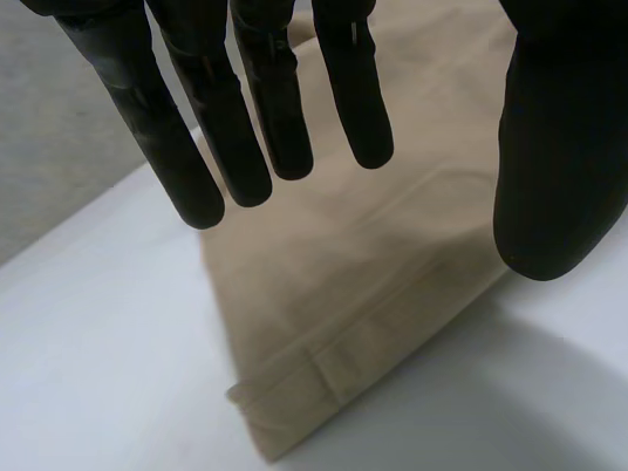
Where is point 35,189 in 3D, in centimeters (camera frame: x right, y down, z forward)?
(-37.3, -6.2, 63.6)

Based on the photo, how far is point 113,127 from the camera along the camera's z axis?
0.656 meters

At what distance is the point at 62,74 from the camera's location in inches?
24.23

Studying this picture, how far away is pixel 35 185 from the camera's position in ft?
2.084

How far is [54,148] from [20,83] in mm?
84

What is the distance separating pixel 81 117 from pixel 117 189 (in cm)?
10.7

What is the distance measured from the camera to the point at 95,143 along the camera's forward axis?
2.141ft

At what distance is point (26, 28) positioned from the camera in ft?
1.928

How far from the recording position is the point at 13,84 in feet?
1.958

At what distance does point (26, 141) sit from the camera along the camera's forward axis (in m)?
0.618

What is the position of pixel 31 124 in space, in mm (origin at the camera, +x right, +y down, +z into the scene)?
(-365, -143, 615)

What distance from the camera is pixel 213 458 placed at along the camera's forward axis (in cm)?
16.6

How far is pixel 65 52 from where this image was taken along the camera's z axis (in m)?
0.611

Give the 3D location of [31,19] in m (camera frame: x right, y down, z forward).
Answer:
(-0.347, -0.266, 0.588)
